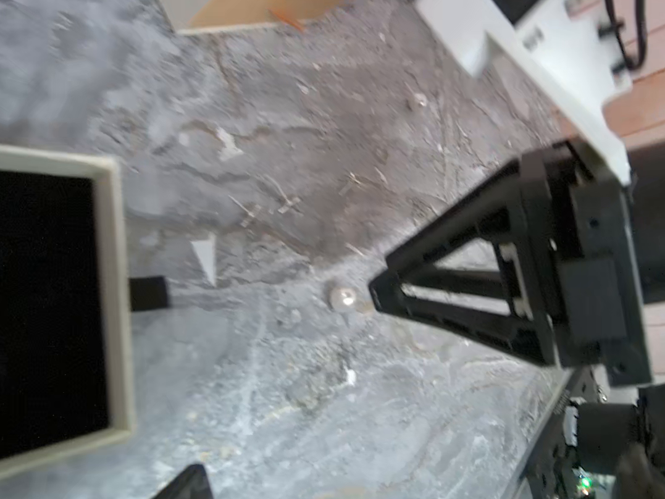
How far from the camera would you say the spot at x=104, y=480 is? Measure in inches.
5.9 in
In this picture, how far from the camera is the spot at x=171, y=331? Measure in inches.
6.7 in
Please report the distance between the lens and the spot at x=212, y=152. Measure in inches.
7.5 in
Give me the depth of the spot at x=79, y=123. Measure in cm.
16.2 cm
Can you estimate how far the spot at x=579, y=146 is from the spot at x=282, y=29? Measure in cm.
16.4 cm
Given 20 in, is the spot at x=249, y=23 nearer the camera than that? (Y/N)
Y
